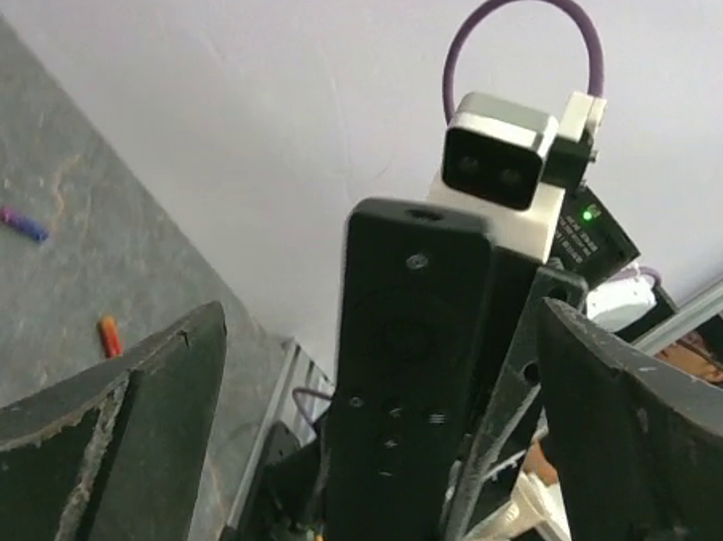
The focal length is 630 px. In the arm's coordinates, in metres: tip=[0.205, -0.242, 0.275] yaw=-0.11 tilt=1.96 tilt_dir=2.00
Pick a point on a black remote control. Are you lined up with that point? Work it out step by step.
Black remote control: at (418, 257)
Going straight down, the gripper lands at: (378, 316)
Gap right in the picture ≈ -0.003 m
Gap up in the picture ≈ 0.008 m
Picture right, in the arm's axes = (cos(yaw), sin(yaw)) = (cos(-0.11), sin(-0.11)) = (0.994, -0.110)
Picture up, in the arm's axes = (-sin(yaw), cos(yaw)) = (0.110, 0.994)
Move = gap right · picture right + gap up · picture up = -0.003 · (0.994, -0.110) + 0.008 · (0.110, 0.994) = (-0.002, 0.008) m
Goal = tip + move = (0.205, -0.242) + (-0.002, 0.008) = (0.203, -0.234) m
Distance to move = √((-0.002)² + 0.008²) = 0.008 m
Lined up (within 0.02 m)? 0.008 < 0.02, so yes
